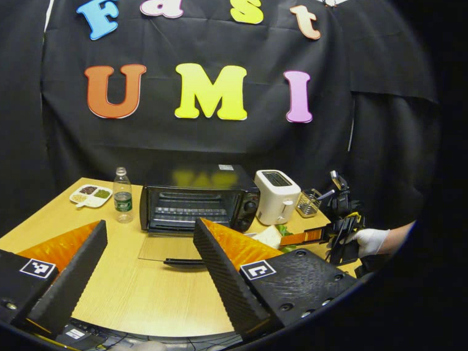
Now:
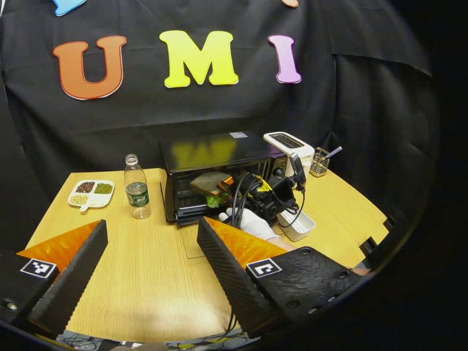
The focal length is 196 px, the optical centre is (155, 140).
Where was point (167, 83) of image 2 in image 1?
[177, 113]
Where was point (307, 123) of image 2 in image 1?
[314, 165]
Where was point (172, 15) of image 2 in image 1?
[190, 47]
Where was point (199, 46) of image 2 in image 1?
[212, 81]
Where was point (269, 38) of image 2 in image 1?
[285, 74]
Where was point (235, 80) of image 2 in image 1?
[243, 116]
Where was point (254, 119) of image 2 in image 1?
[258, 157]
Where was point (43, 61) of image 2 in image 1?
[76, 79]
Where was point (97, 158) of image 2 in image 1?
[108, 170]
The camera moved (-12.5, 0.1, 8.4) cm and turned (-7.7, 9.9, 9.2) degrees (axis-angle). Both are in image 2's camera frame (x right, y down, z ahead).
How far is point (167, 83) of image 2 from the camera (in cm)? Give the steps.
Same point in image 1: (177, 113)
Lens distortion: too large to triangulate
Estimated depth: about 74.2 cm
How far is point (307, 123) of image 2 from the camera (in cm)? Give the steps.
Same point in image 1: (314, 165)
Lens distortion: too large to triangulate
Estimated depth: about 82.7 cm
